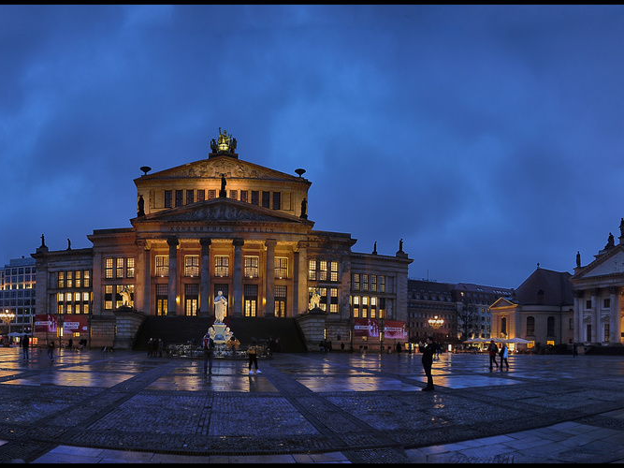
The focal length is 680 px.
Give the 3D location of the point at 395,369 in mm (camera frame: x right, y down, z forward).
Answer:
(4028, 6767, 35120)

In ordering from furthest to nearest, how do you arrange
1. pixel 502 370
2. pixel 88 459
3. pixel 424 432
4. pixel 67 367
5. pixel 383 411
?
pixel 502 370 → pixel 67 367 → pixel 383 411 → pixel 424 432 → pixel 88 459

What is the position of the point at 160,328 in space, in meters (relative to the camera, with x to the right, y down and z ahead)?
(-13.37, 8.27, 58.84)

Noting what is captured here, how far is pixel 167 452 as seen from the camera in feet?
37.6

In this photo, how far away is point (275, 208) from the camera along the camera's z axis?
79.5 m

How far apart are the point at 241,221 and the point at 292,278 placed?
8.85 m

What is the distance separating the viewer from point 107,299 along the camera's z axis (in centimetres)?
7349

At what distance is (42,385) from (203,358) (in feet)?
66.3

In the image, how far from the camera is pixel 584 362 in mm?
51077

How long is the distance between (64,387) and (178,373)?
7.68 metres

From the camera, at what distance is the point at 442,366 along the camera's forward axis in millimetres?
40399

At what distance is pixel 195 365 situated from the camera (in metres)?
34.6

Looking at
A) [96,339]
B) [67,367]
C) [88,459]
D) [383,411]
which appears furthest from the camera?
[96,339]

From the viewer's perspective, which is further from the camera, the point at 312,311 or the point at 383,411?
the point at 312,311

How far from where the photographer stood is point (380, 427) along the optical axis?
1461 centimetres

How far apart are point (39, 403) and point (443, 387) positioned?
13.6m

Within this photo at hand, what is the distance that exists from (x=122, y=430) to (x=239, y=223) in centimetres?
5441

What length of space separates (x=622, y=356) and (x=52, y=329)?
55.1m

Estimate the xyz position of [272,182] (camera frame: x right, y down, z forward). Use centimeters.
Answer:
(-472, -588, 7899)

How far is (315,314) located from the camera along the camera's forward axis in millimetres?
60168

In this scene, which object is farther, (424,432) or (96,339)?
(96,339)

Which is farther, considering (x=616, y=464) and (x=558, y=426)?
(x=558, y=426)

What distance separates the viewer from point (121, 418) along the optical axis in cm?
1463
